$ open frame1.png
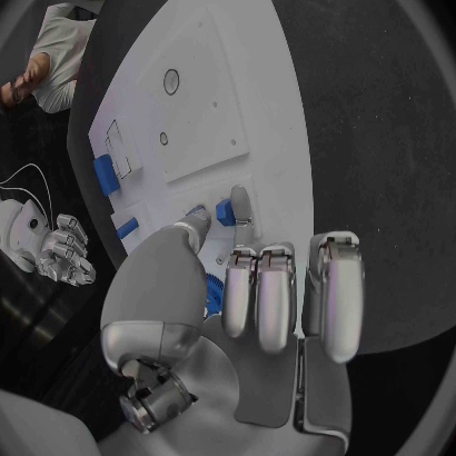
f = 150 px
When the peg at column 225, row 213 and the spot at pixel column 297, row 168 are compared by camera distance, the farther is the peg at column 225, row 213.
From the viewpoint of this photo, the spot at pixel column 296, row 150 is 10.6 centimetres away.
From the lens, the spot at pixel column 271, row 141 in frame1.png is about 11.1 centimetres away.
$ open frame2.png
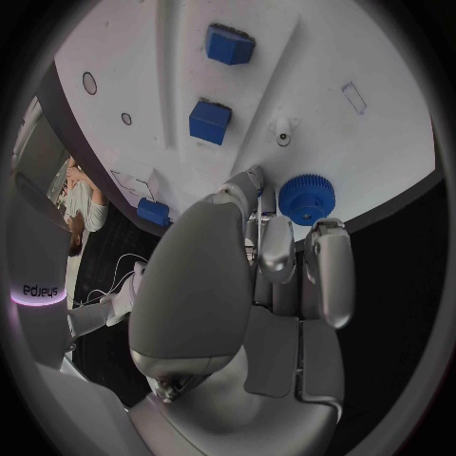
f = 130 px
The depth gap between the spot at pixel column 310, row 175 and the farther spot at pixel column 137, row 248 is 82.8 centimetres.
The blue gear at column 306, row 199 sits 10.7 centimetres from the camera.
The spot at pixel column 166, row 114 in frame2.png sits 7.8 centimetres from the camera.
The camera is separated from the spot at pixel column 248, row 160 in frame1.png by 12.6 centimetres.
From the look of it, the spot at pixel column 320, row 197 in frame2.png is 10.4 centimetres from the camera.
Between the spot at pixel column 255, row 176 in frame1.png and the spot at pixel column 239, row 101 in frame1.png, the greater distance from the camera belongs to the spot at pixel column 255, row 176 in frame1.png.
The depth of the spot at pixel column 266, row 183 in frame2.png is 12.6 centimetres.
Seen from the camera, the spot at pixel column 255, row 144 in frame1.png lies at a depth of 11.7 centimetres.
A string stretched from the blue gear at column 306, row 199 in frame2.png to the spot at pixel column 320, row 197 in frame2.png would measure 1.6 centimetres.
